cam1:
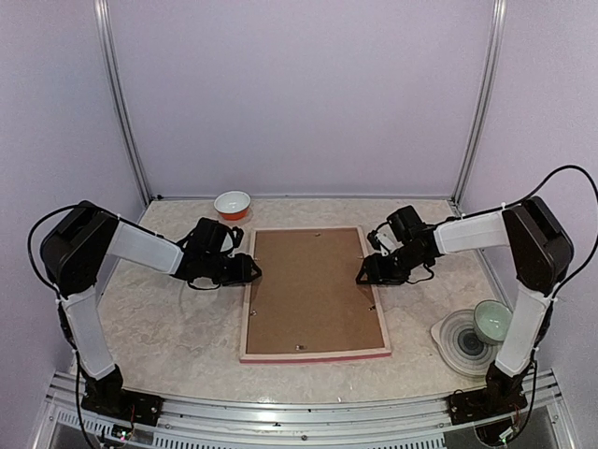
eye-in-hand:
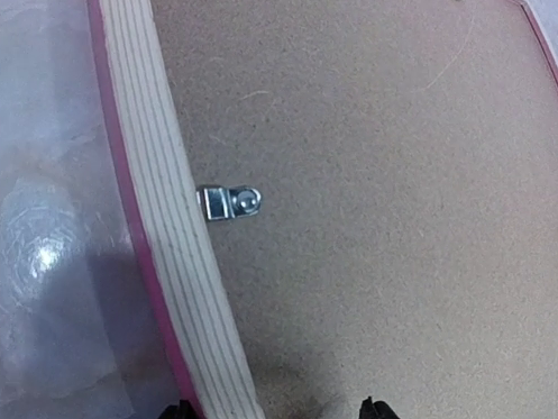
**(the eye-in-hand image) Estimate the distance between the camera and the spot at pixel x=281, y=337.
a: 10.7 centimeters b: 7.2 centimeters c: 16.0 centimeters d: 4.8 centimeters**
a

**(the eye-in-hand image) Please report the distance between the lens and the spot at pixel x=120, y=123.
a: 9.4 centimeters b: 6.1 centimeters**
a

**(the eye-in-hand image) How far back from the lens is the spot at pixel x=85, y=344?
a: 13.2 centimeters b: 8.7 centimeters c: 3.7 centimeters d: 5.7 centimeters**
b

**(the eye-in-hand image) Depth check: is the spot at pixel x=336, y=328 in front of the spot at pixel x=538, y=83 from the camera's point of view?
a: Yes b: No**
a

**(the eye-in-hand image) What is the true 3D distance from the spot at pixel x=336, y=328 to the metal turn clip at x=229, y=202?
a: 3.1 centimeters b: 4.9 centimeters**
b

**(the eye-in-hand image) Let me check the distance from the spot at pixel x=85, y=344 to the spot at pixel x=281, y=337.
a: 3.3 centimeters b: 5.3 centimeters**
b

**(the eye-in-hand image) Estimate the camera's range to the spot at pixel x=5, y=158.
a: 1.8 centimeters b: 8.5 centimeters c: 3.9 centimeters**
b

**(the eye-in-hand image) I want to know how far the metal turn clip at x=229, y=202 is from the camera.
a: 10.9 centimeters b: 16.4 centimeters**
a

